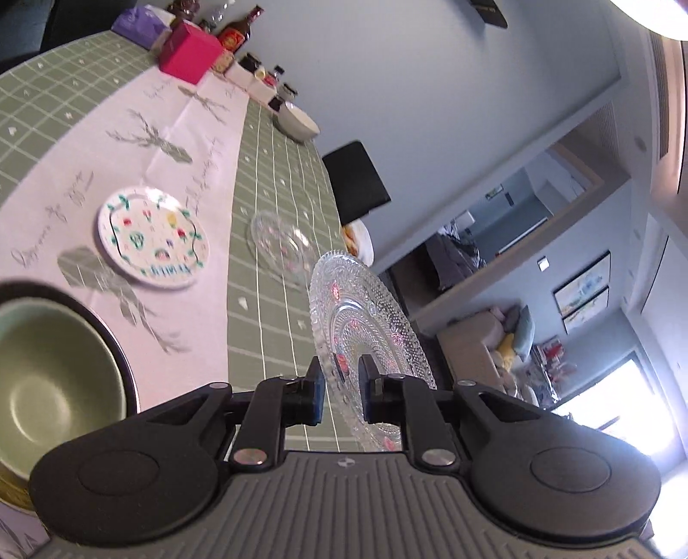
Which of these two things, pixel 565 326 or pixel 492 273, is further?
pixel 565 326

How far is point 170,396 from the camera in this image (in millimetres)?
241

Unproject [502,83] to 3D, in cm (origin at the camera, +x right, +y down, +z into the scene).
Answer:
(68.6, -88.1, 105.8)

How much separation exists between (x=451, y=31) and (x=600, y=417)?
4464 millimetres

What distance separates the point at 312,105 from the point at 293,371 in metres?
1.04

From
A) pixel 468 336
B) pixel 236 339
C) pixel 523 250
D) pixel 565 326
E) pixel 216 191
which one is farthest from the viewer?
pixel 565 326

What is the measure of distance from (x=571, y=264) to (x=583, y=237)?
34.0 centimetres

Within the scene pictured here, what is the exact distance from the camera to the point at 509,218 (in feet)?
16.70

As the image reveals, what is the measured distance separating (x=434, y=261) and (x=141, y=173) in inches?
144.28

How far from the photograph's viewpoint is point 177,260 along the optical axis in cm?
32.9

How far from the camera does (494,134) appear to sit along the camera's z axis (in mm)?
1267

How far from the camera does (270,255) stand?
0.48m

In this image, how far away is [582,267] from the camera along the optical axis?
2385 millimetres

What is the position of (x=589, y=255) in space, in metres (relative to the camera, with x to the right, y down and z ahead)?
(2.213, -0.285, 2.260)

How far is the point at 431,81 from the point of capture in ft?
3.44

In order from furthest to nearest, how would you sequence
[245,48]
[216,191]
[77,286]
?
[245,48]
[216,191]
[77,286]

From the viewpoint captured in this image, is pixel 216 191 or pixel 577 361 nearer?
pixel 216 191

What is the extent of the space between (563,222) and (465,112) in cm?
144.7

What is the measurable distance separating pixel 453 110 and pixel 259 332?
1258 millimetres

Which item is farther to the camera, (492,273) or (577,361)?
(577,361)

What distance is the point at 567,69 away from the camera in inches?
38.43

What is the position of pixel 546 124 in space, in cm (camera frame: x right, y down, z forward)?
(102.0, -81.4, 122.5)

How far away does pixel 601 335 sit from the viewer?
333.3 cm
